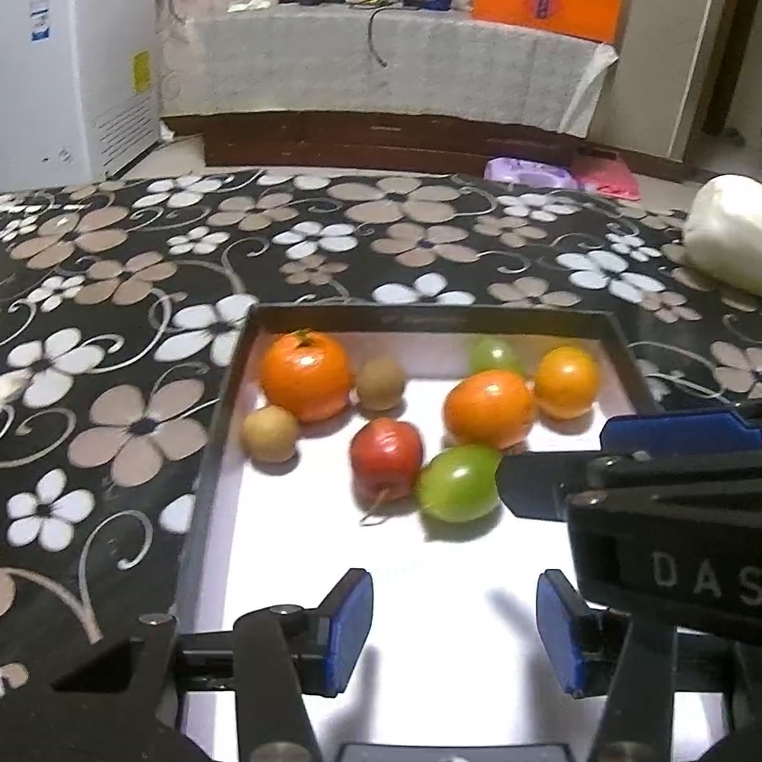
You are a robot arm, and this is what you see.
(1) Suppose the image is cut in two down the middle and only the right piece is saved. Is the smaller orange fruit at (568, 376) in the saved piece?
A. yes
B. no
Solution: A. yes
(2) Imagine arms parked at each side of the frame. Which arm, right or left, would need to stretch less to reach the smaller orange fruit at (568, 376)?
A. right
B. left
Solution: A. right
